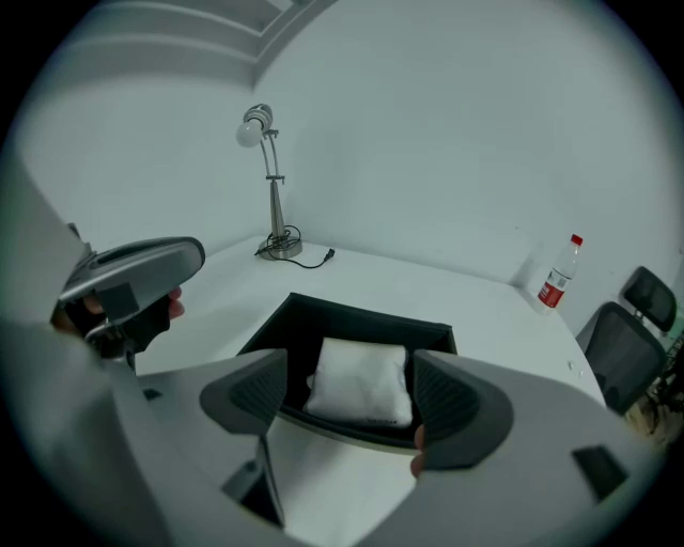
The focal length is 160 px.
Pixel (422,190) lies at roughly 40.4 cm from the camera.
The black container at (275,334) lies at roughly 16.9 cm from the camera.
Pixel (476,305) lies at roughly 32.1 cm from the camera.
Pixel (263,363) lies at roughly 6.6 cm from the camera.
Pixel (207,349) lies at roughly 21.6 cm from the camera.
